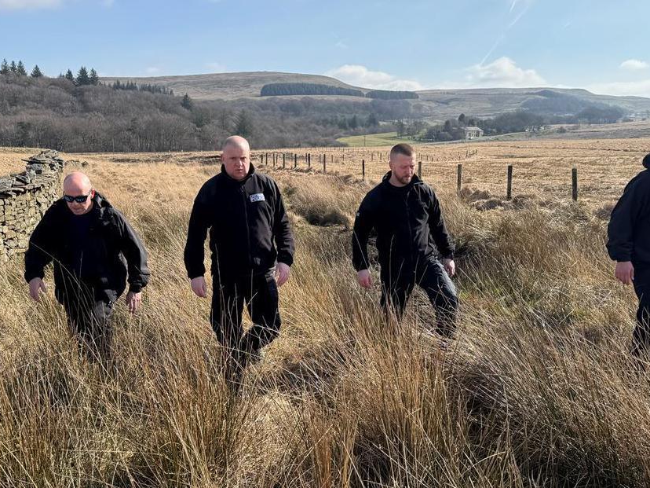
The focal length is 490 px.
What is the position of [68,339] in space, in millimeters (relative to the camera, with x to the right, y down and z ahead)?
(-1519, 569, 2963)

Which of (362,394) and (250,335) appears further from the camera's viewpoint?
(250,335)

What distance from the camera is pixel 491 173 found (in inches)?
1074

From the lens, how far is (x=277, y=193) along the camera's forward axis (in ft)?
11.8

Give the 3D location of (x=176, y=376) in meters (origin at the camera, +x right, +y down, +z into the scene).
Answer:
(-0.68, 0.61, 2.27)

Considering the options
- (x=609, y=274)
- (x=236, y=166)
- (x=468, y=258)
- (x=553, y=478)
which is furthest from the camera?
(x=468, y=258)

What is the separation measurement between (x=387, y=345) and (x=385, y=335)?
9 centimetres

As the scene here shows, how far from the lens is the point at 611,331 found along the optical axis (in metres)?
3.66

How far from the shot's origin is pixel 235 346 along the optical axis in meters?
3.13

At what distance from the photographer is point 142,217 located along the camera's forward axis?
9794 mm

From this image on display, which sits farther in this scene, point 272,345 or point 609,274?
point 609,274

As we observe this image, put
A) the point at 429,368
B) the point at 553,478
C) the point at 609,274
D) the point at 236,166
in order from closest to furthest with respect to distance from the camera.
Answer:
1. the point at 553,478
2. the point at 429,368
3. the point at 236,166
4. the point at 609,274

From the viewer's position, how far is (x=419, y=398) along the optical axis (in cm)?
222

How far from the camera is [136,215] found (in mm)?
9871

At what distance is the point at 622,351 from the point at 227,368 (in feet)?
6.91

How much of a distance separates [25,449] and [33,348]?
1180mm

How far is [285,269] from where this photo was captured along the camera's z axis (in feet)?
11.6

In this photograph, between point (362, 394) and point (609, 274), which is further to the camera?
point (609, 274)

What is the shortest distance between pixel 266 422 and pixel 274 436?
10 cm

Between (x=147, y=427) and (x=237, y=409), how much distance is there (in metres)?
0.42

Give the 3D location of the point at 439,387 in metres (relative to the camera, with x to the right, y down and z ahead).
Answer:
(0.56, 0.69, 2.34)

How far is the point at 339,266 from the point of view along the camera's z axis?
5.85 metres

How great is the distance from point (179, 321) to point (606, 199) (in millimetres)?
14061
